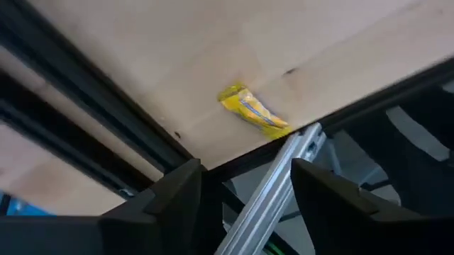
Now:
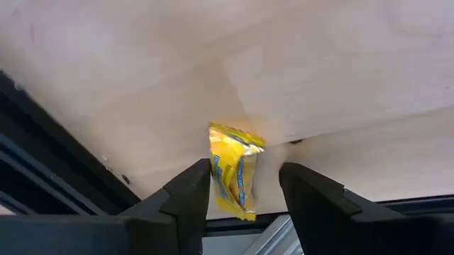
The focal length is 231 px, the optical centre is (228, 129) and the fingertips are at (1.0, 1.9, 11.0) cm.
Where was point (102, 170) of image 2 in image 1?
[160, 129]
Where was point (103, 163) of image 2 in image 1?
[160, 124]
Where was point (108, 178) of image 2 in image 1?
[165, 134]
